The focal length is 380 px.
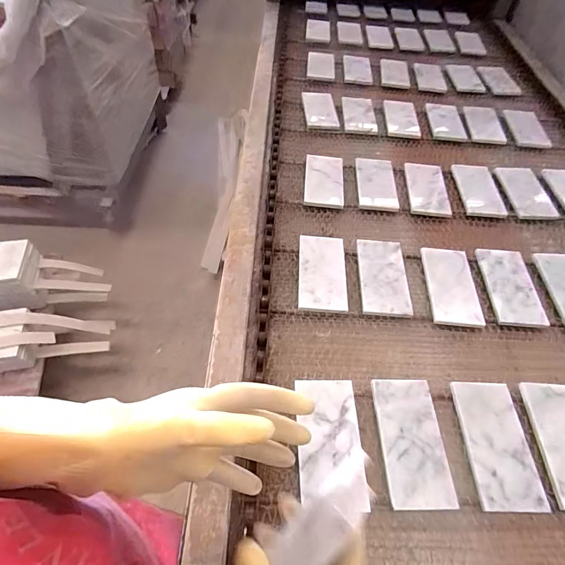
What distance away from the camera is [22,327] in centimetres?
112.5

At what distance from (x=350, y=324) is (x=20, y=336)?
3.372 ft

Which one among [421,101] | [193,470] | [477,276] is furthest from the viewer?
[421,101]

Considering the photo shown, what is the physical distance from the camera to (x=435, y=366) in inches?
22.78

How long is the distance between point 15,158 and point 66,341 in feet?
2.996

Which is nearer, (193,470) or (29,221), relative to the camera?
(193,470)

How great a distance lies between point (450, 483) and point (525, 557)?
0.117 metres

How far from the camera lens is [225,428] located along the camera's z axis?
257 millimetres

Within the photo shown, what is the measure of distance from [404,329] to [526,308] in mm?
212

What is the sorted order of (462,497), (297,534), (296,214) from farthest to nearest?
1. (296,214)
2. (462,497)
3. (297,534)

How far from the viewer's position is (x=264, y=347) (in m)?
0.562

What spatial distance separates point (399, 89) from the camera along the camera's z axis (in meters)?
1.157

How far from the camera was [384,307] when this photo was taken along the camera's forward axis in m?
0.605

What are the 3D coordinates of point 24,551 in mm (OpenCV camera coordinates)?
(-159, 166, 234)

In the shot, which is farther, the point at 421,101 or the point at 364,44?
the point at 364,44

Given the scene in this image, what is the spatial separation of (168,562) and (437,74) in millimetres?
1340

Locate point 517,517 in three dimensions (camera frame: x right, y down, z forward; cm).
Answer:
(29.1, 29.1, 46.8)

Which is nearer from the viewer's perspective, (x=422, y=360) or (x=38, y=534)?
(x=38, y=534)

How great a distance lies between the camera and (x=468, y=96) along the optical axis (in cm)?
116.0

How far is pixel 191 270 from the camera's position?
1.813m

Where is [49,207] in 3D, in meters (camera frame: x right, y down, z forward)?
(-1.072, -0.345, 1.740)

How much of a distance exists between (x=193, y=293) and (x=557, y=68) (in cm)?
155.2

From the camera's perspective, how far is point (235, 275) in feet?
2.124
